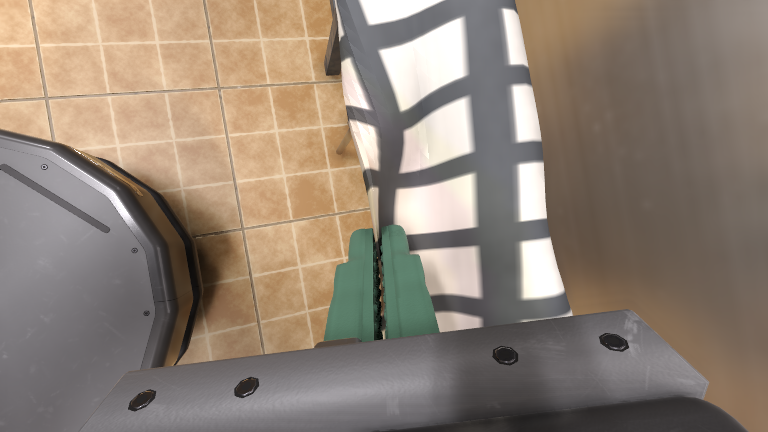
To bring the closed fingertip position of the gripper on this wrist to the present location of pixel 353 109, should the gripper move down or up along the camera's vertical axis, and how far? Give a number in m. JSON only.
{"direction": "up", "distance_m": 0.058}

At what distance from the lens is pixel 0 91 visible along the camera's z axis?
0.708 meters

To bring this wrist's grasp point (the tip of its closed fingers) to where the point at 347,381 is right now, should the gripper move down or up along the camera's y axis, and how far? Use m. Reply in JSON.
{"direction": "down", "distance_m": 0.017}

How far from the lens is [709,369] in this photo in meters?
0.156

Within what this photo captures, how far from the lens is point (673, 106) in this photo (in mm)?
153

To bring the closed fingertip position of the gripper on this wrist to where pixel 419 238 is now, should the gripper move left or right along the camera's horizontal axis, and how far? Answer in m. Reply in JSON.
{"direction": "right", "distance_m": 0.019}

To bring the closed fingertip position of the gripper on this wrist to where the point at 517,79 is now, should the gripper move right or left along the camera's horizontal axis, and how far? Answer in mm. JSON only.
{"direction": "right", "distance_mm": 55}

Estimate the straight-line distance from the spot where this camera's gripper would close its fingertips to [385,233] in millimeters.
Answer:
14

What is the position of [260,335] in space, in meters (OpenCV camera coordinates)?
(-0.290, 0.281, 0.819)

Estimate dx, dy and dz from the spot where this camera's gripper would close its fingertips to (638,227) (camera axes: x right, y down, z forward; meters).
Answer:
(0.132, -0.008, 0.014)

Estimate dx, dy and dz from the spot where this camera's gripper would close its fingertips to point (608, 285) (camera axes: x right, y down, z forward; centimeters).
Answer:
(13.1, 2.6, 3.7)

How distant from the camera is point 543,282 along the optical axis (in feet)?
0.451

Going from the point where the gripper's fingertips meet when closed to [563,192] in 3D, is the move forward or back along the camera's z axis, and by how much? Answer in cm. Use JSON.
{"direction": "forward", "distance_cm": 5.8}

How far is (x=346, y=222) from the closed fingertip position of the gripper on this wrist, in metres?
0.725

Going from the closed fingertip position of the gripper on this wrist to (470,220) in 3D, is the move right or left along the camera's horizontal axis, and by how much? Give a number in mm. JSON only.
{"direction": "right", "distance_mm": 38}

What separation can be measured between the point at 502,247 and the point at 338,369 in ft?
0.303

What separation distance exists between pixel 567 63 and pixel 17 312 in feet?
2.408

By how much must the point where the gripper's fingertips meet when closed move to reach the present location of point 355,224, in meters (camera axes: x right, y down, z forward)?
(-0.071, 0.008, 0.725)

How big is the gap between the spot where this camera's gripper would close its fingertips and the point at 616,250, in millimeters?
133

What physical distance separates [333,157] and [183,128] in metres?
0.344
